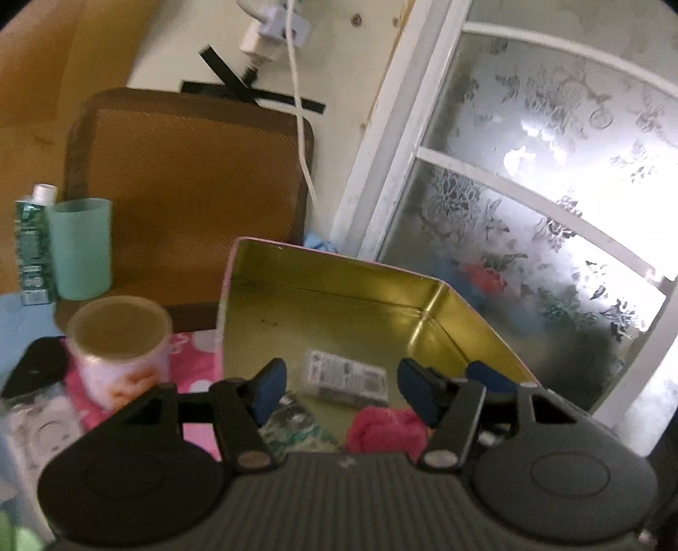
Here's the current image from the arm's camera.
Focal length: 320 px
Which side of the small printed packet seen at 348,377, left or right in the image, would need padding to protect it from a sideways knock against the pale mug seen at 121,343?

left

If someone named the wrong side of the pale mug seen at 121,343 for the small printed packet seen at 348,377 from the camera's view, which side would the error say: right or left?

left

